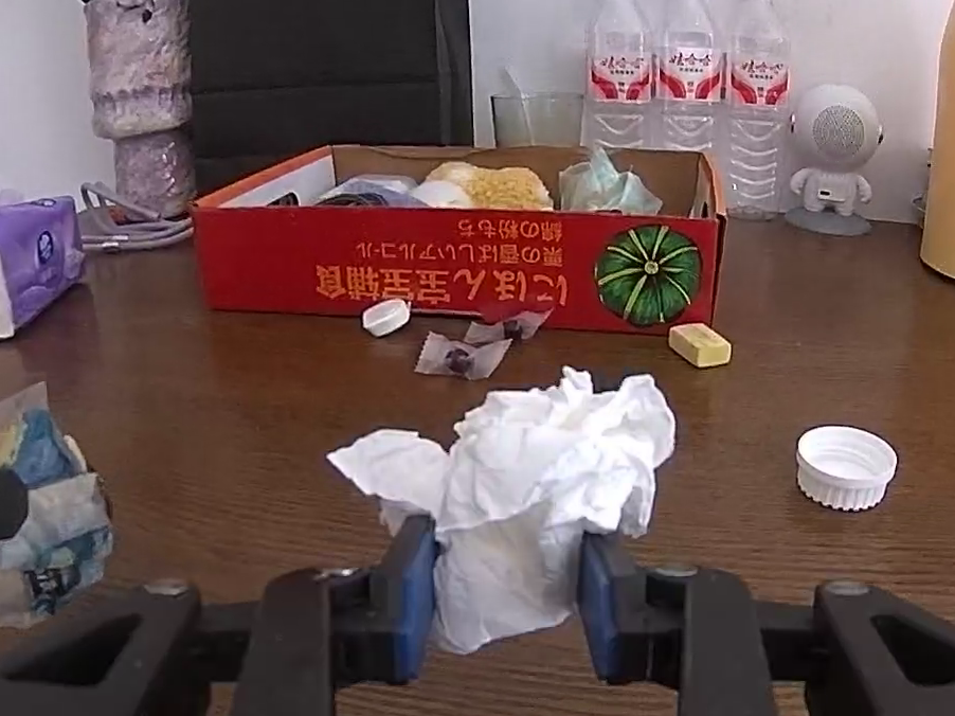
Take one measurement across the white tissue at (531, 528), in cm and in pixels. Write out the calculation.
True size ~ 4.2 cm
Edges: (487, 397), (562, 620)
Apparent size = sqrt((562 - 487)**2 + (620 - 397)**2) = 235 px
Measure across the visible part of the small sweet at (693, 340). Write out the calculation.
True size ~ 3.5 cm
Edges: (674, 326), (725, 364)
Apparent size = sqrt((725 - 674)**2 + (364 - 326)**2) = 64 px
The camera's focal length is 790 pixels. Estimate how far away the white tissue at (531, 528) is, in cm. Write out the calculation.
Depth = focal length * true size / apparent size = 790 * 4.2 / 235 = 14.1 cm
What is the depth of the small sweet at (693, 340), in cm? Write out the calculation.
Depth = focal length * true size / apparent size = 790 * 3.5 / 64 = 43.2 cm
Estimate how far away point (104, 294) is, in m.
0.537
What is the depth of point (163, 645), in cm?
7.3
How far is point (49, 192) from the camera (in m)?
0.879
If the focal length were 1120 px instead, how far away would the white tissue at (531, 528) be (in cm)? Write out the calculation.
Depth = focal length * true size / apparent size = 1120 * 4.2 / 235 = 20.0 cm
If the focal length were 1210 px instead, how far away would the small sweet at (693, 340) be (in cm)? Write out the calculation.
Depth = focal length * true size / apparent size = 1210 * 3.5 / 64 = 66.2 cm
